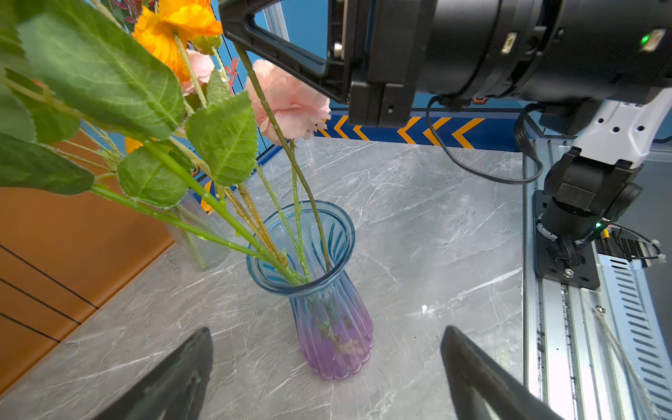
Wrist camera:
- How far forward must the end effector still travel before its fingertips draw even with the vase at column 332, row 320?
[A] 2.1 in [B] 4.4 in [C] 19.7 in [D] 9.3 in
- B
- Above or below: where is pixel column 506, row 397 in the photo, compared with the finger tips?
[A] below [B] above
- A
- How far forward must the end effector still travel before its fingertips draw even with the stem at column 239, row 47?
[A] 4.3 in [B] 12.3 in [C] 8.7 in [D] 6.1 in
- A
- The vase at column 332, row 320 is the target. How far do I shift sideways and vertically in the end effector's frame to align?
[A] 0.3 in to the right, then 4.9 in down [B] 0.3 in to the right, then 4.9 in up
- A
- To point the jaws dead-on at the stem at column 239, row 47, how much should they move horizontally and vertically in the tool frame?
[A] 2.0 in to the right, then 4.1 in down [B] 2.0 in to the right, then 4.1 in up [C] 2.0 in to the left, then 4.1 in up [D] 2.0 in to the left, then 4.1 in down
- C
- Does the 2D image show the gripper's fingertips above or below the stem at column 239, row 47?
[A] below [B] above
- A
